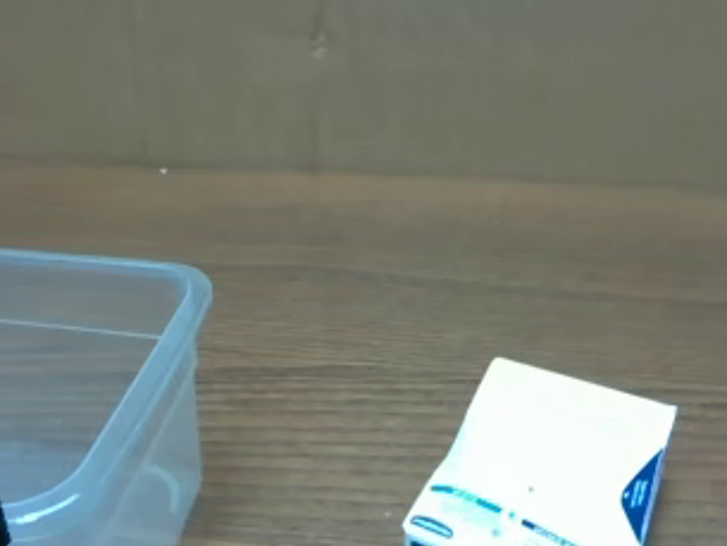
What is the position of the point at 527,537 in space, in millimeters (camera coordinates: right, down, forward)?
(57, 91, 272)

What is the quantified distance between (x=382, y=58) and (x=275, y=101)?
0.094 meters

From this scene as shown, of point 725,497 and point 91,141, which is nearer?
point 725,497

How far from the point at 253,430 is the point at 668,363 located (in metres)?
0.222

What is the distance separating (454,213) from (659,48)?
195mm

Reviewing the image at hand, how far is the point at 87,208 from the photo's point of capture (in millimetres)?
582

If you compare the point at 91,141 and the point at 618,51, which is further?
the point at 91,141

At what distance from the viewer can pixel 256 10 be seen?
1.919ft

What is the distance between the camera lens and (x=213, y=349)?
0.429m

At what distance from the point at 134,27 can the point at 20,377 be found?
34.8cm

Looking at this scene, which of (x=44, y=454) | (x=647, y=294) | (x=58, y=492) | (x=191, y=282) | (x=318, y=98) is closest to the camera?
(x=58, y=492)

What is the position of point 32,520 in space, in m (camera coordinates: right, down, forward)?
(-0.085, 0.064, 0.200)

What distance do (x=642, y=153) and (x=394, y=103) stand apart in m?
0.199

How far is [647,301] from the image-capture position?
0.469 meters

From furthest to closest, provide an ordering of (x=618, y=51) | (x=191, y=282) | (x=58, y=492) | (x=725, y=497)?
1. (x=618, y=51)
2. (x=725, y=497)
3. (x=191, y=282)
4. (x=58, y=492)

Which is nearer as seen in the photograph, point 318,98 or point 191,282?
point 191,282

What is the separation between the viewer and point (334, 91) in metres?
0.609

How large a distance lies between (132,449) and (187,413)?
69mm

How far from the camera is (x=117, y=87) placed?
24.61 inches

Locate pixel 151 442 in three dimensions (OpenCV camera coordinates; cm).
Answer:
(-7.0, 5.5, 25.7)

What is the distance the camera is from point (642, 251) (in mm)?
522

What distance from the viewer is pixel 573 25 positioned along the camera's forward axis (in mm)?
565

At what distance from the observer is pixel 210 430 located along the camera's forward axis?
0.374m
